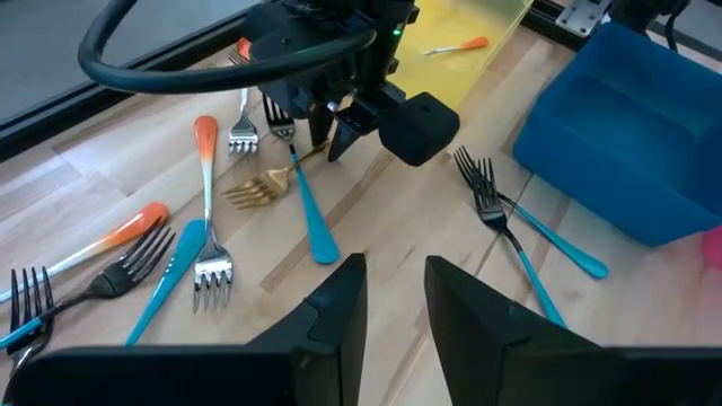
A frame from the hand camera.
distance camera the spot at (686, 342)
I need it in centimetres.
29.8
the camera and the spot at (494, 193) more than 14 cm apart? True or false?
true
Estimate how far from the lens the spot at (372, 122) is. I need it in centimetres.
27.8
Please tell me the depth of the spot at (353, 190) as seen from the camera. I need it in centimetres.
33.2
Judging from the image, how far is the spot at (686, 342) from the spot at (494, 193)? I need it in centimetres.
19.5
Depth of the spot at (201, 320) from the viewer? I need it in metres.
0.250
